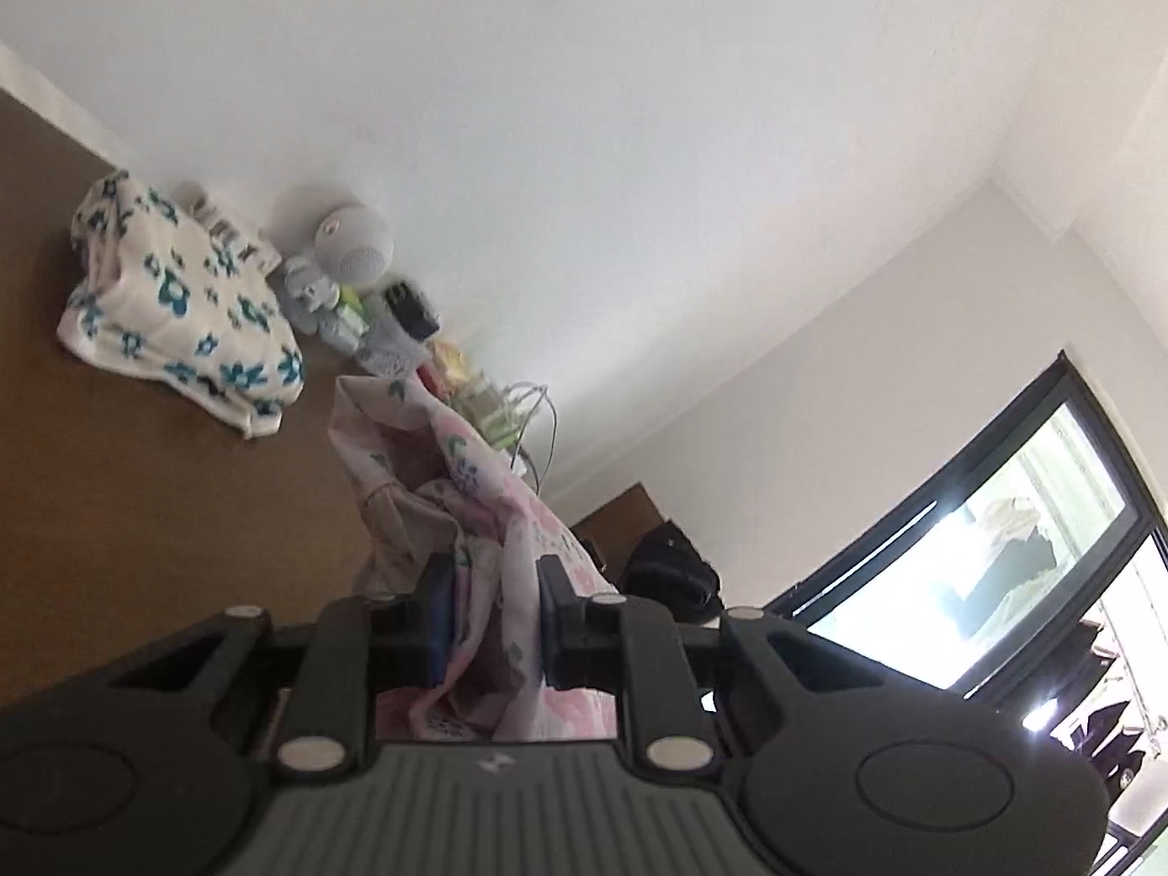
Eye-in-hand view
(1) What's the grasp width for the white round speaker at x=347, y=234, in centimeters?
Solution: roughly 8.3 centimeters
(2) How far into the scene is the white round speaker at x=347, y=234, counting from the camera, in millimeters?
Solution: roughly 591 millimeters
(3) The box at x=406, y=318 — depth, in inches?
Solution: roughly 29.4 inches
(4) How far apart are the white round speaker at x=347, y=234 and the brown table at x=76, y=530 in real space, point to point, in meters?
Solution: roughly 0.439 meters
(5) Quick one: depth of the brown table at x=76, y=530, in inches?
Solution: roughly 8.7 inches
